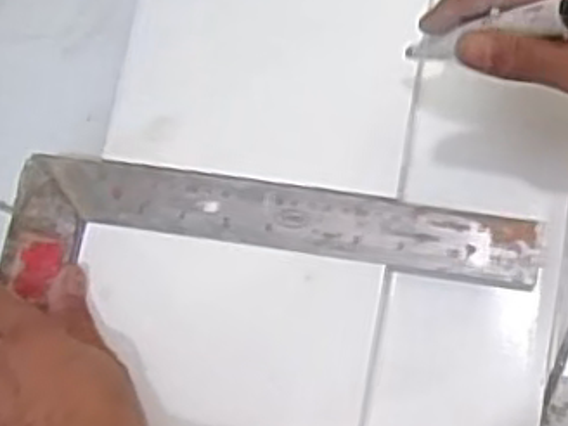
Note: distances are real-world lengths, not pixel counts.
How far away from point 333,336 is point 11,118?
24.9 cm

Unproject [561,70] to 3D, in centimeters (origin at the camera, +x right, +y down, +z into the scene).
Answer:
(12.6, -6.5, 44.9)

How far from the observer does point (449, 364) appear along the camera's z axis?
1.830 ft

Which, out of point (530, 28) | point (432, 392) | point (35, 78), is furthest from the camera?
point (35, 78)

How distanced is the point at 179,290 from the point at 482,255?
17.0cm

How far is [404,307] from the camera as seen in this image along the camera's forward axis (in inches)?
22.33

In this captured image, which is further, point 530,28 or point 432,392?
point 432,392

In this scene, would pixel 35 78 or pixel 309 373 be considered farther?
pixel 35 78

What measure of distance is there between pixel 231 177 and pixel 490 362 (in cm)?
18.1

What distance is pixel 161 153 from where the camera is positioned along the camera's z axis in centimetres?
59.3

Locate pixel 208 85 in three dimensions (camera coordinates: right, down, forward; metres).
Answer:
(-0.043, -0.074, 0.595)

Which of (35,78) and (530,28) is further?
(35,78)

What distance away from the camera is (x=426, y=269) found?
1.824ft

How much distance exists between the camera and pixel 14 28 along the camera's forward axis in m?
0.665

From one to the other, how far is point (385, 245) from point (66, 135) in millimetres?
219

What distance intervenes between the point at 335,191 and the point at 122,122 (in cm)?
12.9

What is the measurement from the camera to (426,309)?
0.566 m

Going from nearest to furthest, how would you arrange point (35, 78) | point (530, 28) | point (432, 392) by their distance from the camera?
point (530, 28), point (432, 392), point (35, 78)

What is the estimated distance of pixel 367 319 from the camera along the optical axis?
567 mm

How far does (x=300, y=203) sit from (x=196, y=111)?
0.082m

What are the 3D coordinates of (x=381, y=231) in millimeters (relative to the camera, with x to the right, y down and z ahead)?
(55, 10, 563)

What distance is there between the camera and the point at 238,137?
0.589 m

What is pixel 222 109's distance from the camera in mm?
592
